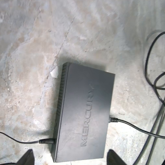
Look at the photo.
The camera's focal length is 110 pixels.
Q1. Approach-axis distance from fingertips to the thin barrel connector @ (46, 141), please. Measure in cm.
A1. Estimated 7.1 centimeters.

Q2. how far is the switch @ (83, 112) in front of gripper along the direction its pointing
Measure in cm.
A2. 9.8 centimeters along the approach axis.

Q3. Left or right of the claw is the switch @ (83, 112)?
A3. Right, that's it.

